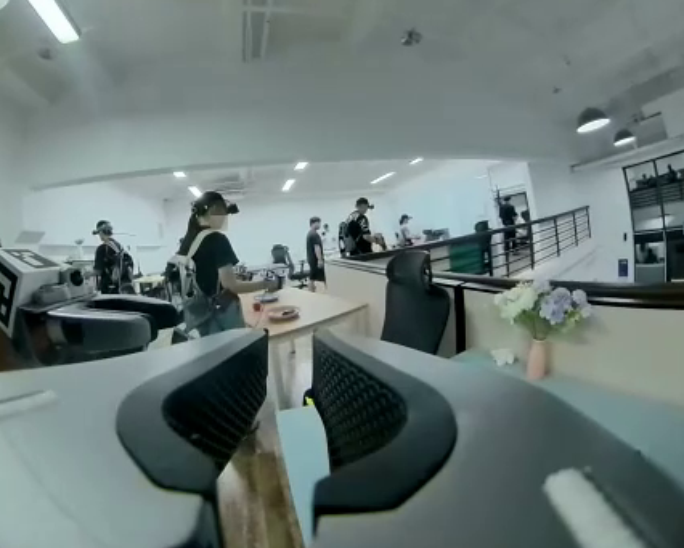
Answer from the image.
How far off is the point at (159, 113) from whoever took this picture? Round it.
164 centimeters
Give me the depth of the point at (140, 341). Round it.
15 centimeters
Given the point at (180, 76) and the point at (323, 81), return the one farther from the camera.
The point at (323, 81)
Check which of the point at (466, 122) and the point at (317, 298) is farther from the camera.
The point at (466, 122)
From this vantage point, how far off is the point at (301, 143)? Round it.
229 centimeters
